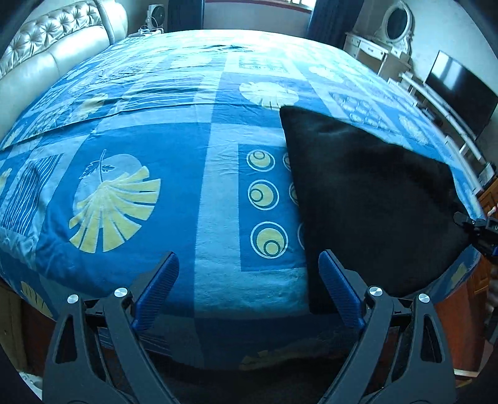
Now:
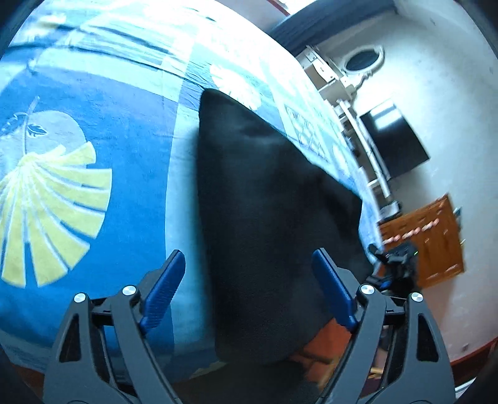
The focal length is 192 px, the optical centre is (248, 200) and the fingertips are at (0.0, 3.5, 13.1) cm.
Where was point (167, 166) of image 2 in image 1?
[203, 167]
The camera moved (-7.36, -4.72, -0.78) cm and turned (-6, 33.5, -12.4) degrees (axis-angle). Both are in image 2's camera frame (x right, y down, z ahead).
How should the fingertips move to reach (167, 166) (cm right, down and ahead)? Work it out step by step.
Match in image 1: (203, 167)
Lens distortion: small
With the camera's turn undone = (203, 167) rotated by (6, -33.5, 12.4) degrees = (58, 98)
Disparity in x = 58 − 167 = -109 px
Pixels from centre = 58 − 248 = -190 px
Depth = (focal length × move right − pixels from centre × move ahead) / disparity = (192 × (-7.36) − (-190) × (-0.78)) / (-109) = (-1413.12 − 148.2) / (-109) = -1561.32 / (-109) = 14.3 cm
Right of the camera ≈ -6.5 cm
Down from the camera ≈ -2.8 cm
Offset = (right, down, depth) − fingertips = (-6.5, -2.8, 14.3) − (0.0, 3.5, 13.1) = (-6.5, -6.3, 1.2) cm
If I closed now, would that point be between the fingertips? no
